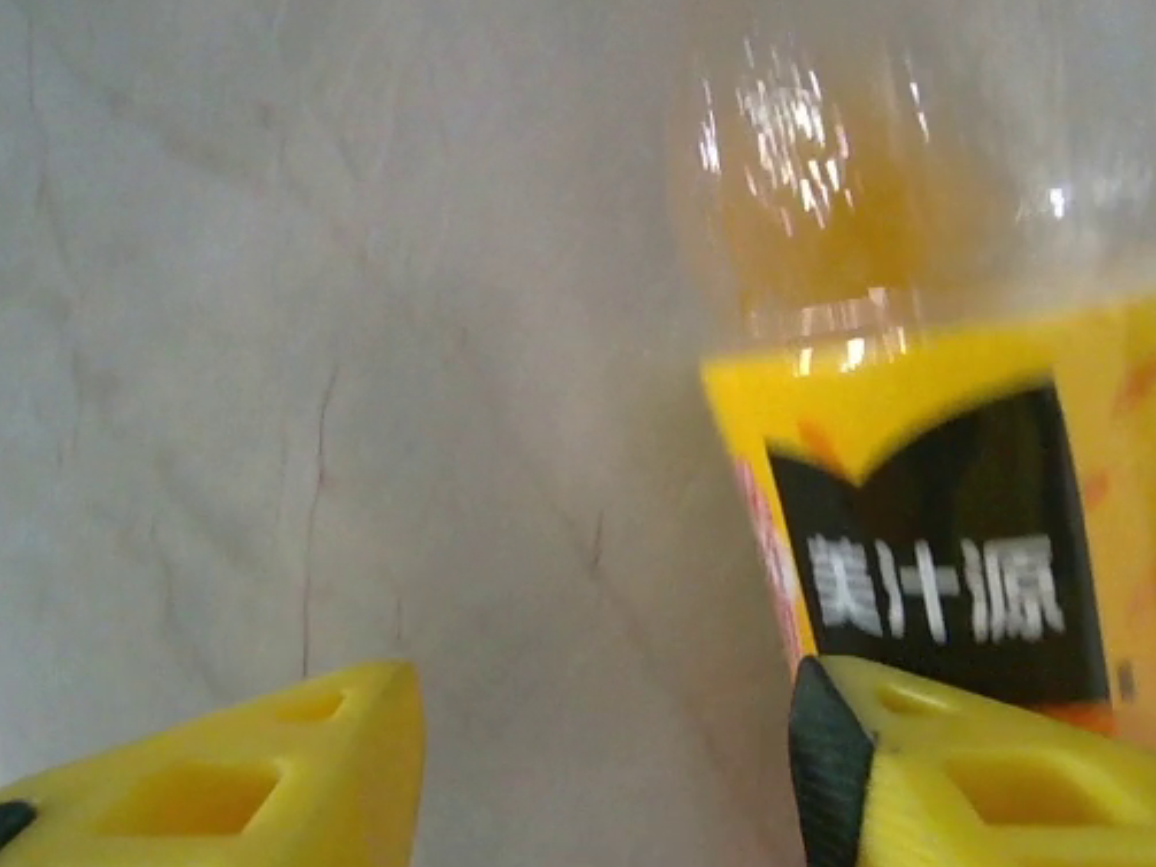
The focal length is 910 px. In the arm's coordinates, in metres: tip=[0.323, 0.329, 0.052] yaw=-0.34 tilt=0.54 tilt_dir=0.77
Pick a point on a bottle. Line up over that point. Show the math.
Bottle: pixel (970, 127)
Going straight down, the gripper lands at: (544, 621)
Gap right in the picture ≈ 0.068 m
Gap up in the picture ≈ 0.073 m
Picture right, in the arm's axes = (cos(yaw), sin(yaw)) = (cos(-0.34), sin(-0.34)) = (0.943, -0.333)
Picture up, in the arm's axes = (-sin(yaw), cos(yaw)) = (0.333, 0.943)
Move = gap right × picture right + gap up × picture up = 0.068 × (0.943, -0.333) + 0.073 × (0.333, 0.943) = (0.088, 0.046) m
Goal = tip + move = (0.323, 0.329) + (0.088, 0.046) = (0.411, 0.375) m
Distance to move = √(0.088² + 0.046²) = 0.099 m
Lined up before the move (within 0.02 m)? 0.099 ≥ 0.02, so no
